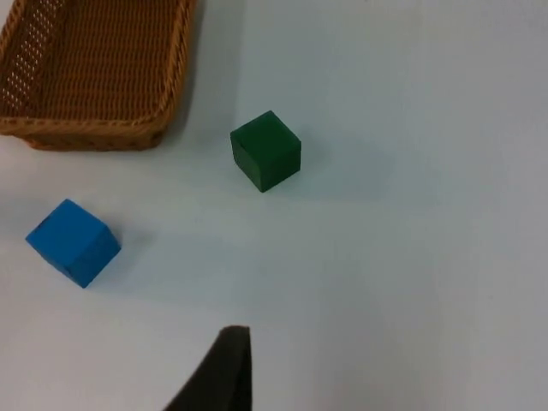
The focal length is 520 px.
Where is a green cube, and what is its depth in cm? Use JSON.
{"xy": [265, 145], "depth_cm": 48.5}
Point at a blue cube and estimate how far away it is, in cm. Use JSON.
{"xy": [73, 240], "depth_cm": 44.1}
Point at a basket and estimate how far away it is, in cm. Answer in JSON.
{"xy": [92, 68], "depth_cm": 58.7}
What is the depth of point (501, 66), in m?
0.595
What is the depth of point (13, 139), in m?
0.555
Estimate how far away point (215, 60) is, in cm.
60.7
